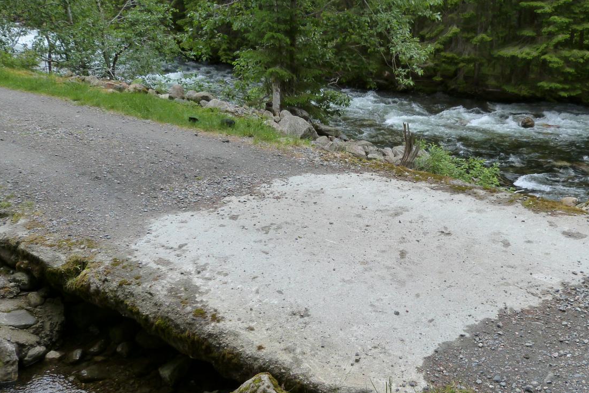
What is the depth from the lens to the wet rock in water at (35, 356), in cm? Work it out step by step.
Edge pixels: (21, 362), (45, 347)
Physical size parallel to the image plane ≈ 27.5 cm
Size in the image = sqrt((45 - 21)^2 + (362 - 347)^2) = 28 px
Focal length ≈ 510 px
Depth = focal length * physical size / size in the image = 510 * 27.5 / 28 = 500.9 cm
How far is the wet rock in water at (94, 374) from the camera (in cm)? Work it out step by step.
Edge pixels: (75, 375), (109, 370)
Physical size parallel to the image plane ≈ 32.8 cm
Size in the image = sqrt((109 - 75)^2 + (375 - 370)^2) = 34 px
Depth = focal length * physical size / size in the image = 510 * 32.8 / 34 = 492.0 cm
